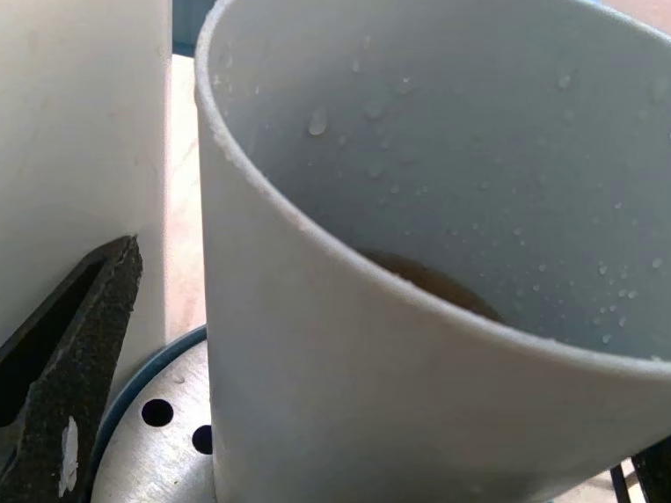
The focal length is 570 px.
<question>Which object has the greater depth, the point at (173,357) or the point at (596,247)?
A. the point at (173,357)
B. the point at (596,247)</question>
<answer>A. the point at (173,357)</answer>
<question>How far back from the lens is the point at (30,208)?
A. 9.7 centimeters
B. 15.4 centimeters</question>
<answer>A. 9.7 centimeters</answer>
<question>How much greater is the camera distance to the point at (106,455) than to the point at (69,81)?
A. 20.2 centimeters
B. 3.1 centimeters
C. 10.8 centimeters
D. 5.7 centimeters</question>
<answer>D. 5.7 centimeters</answer>
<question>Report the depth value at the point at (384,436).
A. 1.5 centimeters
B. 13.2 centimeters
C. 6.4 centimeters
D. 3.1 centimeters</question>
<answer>C. 6.4 centimeters</answer>
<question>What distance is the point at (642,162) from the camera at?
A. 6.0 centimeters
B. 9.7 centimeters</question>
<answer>B. 9.7 centimeters</answer>
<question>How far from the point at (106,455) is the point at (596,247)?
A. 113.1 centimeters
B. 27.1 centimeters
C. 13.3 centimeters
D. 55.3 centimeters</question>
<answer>C. 13.3 centimeters</answer>
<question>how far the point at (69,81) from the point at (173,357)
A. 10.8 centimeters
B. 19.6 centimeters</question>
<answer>A. 10.8 centimeters</answer>
